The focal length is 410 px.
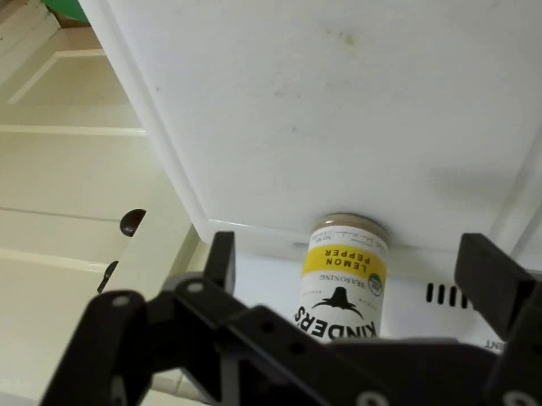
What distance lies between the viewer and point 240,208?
15.33 inches

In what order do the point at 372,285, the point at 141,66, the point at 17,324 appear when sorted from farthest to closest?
the point at 17,324, the point at 372,285, the point at 141,66

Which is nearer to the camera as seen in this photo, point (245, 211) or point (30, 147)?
point (245, 211)

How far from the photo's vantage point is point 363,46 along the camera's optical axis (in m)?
0.22

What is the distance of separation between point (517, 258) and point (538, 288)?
0.839 ft

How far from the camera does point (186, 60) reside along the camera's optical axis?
25.7cm

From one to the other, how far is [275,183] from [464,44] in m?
0.17

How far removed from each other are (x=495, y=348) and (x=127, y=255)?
473 millimetres

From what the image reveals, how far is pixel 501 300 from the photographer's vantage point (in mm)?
131

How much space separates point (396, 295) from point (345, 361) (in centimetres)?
37.6

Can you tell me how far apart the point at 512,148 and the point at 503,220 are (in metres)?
0.07

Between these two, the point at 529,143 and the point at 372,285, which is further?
the point at 372,285

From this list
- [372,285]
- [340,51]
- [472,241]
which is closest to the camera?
[472,241]

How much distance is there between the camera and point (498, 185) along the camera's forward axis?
0.28 m

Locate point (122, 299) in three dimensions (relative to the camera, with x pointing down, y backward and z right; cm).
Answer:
(2.5, -10.6, -3.8)

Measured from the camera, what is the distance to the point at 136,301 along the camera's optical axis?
10.7cm

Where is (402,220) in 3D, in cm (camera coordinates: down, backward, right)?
(1.4, -33.4, 10.5)

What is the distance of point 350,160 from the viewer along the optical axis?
0.29m

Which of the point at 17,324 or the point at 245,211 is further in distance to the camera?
the point at 17,324

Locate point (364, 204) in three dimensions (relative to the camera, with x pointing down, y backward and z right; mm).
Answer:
(1, -330, 74)

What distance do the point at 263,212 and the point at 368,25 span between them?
205mm

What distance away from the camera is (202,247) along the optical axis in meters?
0.61

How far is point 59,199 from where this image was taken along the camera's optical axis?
0.87 metres
